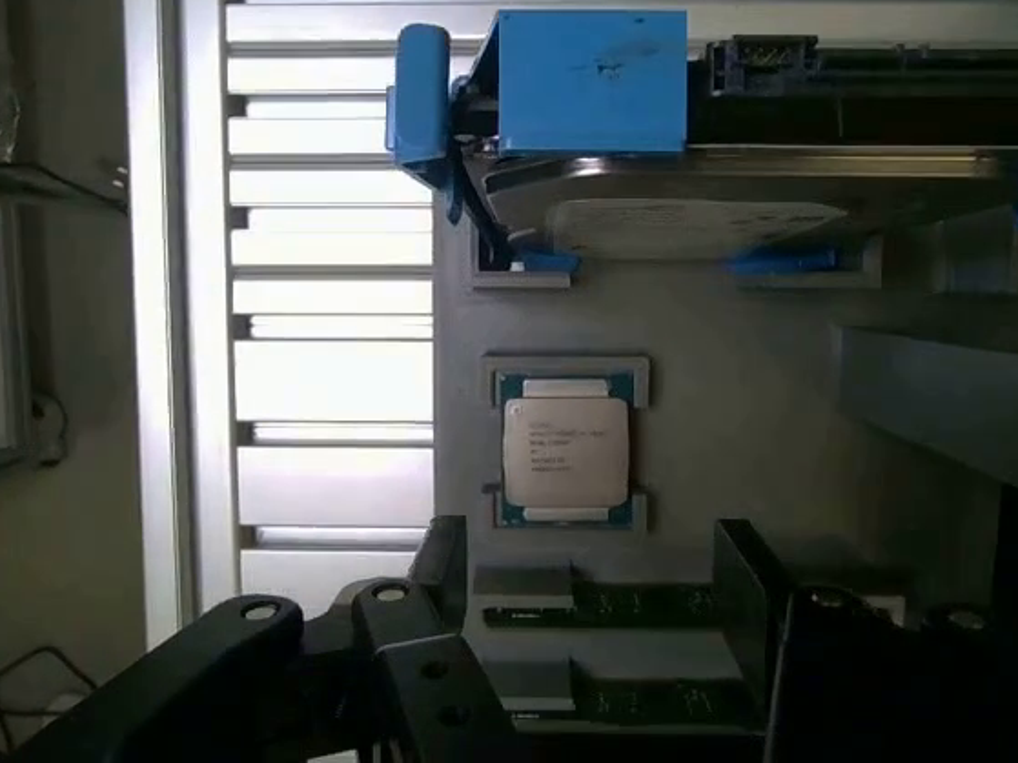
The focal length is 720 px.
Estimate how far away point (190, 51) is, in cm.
25.8
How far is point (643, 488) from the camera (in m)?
0.255
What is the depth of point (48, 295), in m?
1.091
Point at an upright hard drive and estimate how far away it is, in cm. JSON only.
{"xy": [678, 215], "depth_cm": 14.7}
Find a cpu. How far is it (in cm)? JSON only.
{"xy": [567, 454], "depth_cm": 24.3}
